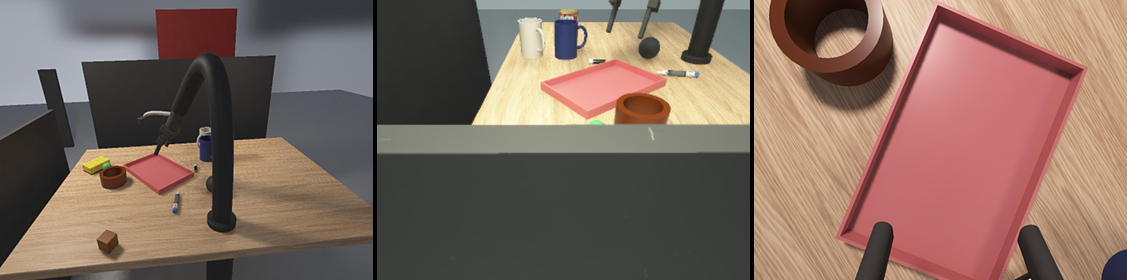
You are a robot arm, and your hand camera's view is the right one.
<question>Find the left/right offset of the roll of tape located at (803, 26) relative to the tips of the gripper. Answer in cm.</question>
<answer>Left: 15.3 centimetres.</answer>
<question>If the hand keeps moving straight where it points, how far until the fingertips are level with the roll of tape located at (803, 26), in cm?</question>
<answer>About 16.7 centimetres.</answer>
